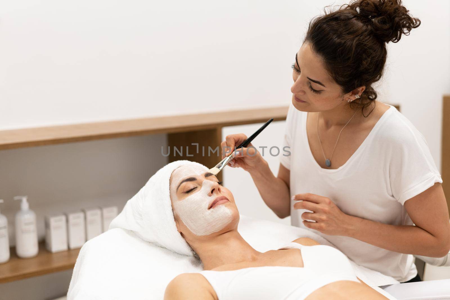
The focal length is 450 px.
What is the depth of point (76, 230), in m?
1.973
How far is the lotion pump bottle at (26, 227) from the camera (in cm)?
186.2
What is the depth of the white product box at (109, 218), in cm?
204.9
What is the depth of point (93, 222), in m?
2.012
